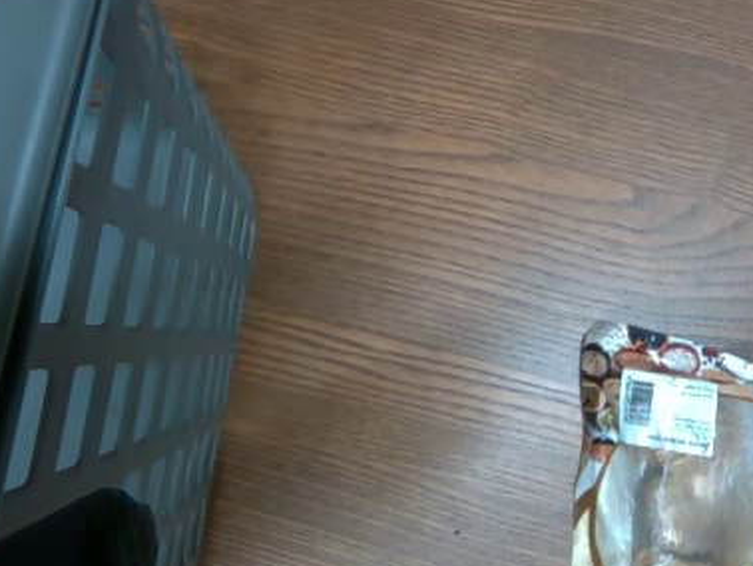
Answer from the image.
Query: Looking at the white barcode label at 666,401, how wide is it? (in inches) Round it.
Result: 2 in
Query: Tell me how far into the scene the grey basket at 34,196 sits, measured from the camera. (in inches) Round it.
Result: 4 in
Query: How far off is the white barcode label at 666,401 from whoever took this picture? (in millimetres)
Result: 339 mm
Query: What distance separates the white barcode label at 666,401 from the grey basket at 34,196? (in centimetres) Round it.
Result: 30 cm
